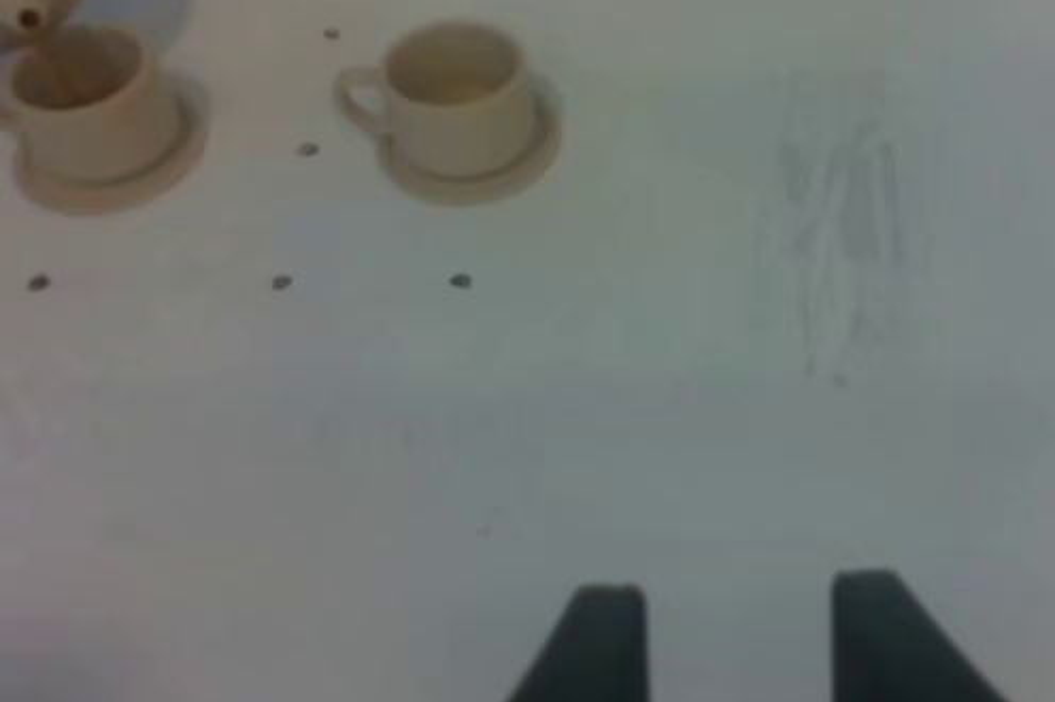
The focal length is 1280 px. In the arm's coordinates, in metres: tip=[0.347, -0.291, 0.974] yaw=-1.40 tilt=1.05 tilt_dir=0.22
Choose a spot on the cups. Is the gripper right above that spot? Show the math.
Cups: pixel (86, 109)
Going straight down, the gripper lands: below the picture
Gap right in the picture ≈ -0.234 m
Gap up in the picture ≈ 0.300 m
Picture right, in the arm's axes = (cos(yaw), sin(yaw)) = (cos(-1.40), sin(-1.40)) = (0.170, -0.985)
Picture up, in the arm's axes = (-sin(yaw), cos(yaw)) = (0.985, 0.170)
Move = gap right · picture right + gap up · picture up = -0.234 · (0.170, -0.985) + 0.300 · (0.985, 0.170) = (0.256, 0.281) m
New position = tip + move = (0.347, -0.291) + (0.256, 0.281) = (0.603, -0.010) m
Distance to move = √(0.256² + 0.281²) = 0.380 m
Lined up (within 0.02 m)? 0.380 ≥ 0.02, so no
